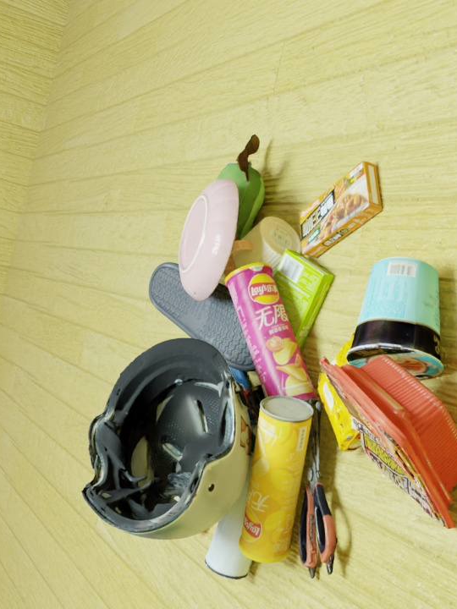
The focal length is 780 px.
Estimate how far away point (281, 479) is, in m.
0.981
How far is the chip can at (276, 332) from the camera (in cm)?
108.9
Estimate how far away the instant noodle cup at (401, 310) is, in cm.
89.5
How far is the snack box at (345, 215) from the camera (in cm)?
109.9
